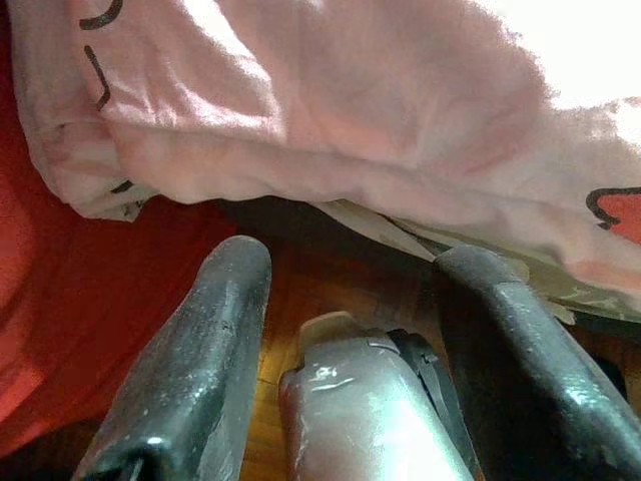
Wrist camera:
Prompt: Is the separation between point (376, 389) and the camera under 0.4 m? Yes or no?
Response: Yes.

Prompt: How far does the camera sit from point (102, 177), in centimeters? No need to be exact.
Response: 27 cm.

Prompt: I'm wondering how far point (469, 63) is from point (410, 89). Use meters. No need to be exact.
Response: 0.02 m.

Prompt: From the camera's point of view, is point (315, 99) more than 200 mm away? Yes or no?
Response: No.

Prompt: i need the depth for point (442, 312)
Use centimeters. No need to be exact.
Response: 10 cm.

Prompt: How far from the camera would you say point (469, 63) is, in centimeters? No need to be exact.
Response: 14 cm.

